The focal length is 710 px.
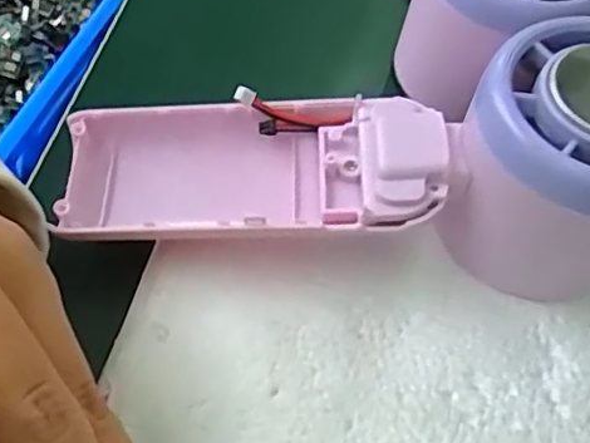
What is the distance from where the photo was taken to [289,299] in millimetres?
200

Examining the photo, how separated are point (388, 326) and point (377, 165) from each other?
0.150 feet

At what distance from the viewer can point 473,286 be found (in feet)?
0.68

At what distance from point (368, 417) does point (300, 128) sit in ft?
0.27

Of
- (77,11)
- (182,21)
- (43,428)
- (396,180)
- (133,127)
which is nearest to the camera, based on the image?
(43,428)

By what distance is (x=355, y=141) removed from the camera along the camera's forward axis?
20.8 cm

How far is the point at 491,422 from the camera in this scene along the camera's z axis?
0.615ft

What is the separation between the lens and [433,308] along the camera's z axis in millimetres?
205

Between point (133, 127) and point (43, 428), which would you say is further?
point (133, 127)

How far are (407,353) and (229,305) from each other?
5.0 centimetres

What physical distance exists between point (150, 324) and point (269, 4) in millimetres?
176

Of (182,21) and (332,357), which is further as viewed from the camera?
(182,21)

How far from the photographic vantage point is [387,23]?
0.30 meters

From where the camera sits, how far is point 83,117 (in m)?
0.21

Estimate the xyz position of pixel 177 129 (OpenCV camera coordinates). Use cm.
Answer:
(-3.5, -2.7, 21.0)

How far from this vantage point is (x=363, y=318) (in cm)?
19.9

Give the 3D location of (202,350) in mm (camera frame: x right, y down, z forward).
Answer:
(-25, 35, 188)

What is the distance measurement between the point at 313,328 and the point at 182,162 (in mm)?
64

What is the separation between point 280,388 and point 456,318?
5.5 centimetres

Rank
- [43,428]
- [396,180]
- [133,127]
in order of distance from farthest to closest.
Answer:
[133,127], [396,180], [43,428]

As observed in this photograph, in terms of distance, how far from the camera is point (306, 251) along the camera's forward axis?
207mm

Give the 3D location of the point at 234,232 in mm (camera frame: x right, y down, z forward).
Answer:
(-17, 3, 190)

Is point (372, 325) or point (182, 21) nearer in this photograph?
point (372, 325)
